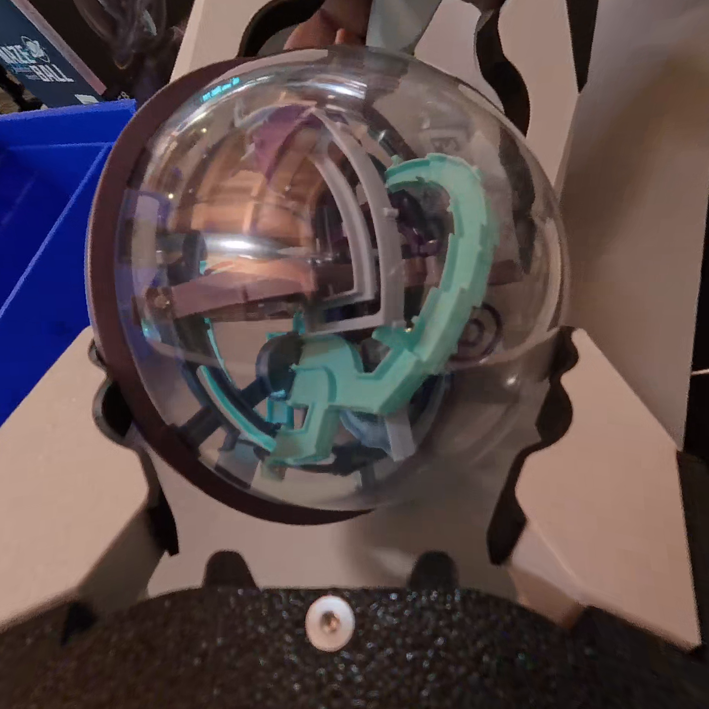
What's the depth to point (x=703, y=176)? Don't use digits.
two hundred ten millimetres
please estimate depth for point (x=19, y=375)
Don't use digits.
two hundred eight millimetres
Is point (x=507, y=185) in front of point (x=2, y=547), as seen from the camera? Yes or no?
no
please estimate depth for point (x=583, y=376)
Don't use digits.
one hundred three millimetres
How far from point (x=2, y=547) is point (x=19, y=375)? Don't use digits.
one hundred ninety-eight millimetres
point (x=446, y=599) or point (x=215, y=371) nearer to camera
point (x=446, y=599)
